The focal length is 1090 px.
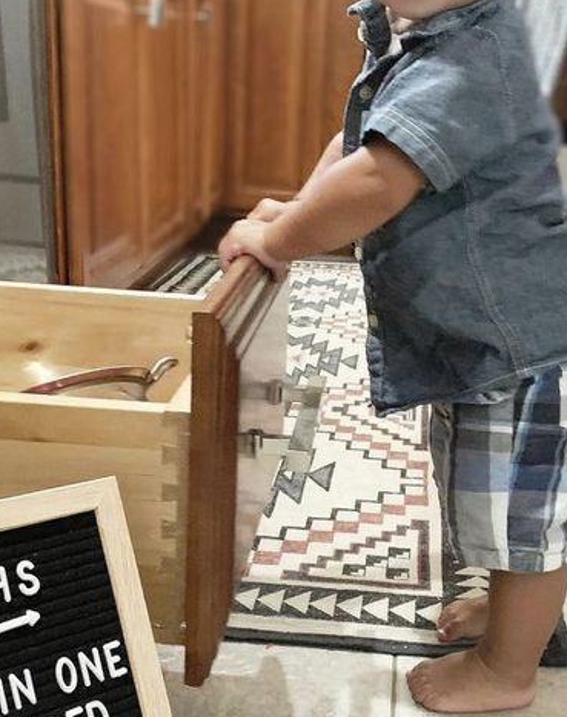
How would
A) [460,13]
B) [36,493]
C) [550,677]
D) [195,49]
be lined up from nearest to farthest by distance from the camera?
[36,493], [460,13], [550,677], [195,49]

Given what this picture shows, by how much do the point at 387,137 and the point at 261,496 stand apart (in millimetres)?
313

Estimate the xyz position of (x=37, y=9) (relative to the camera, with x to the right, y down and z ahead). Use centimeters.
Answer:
(-37, -53, 166)

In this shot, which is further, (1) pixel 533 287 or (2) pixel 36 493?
(1) pixel 533 287

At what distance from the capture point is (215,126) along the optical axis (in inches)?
112

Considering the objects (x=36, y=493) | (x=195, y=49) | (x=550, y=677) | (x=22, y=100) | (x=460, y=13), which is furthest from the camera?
(x=195, y=49)

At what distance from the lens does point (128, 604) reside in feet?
2.32

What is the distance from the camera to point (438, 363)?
94 centimetres

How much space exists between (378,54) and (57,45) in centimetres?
95

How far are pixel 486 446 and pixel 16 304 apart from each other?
446mm

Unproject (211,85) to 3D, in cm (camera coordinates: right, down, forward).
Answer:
(-18, -69, 279)

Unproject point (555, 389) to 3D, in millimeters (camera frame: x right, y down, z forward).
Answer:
(231, 26, 935)

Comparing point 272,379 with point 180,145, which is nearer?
point 272,379

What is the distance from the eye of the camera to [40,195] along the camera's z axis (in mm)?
1695

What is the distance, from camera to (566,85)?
2237mm

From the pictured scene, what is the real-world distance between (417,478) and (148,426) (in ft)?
2.82

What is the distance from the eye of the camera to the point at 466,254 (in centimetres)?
89

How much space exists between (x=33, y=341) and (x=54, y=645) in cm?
40

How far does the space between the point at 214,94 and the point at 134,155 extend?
72cm

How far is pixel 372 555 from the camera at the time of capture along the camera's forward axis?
1.29 m

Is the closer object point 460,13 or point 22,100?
point 460,13

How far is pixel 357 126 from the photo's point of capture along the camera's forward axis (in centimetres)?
93

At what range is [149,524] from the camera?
726mm
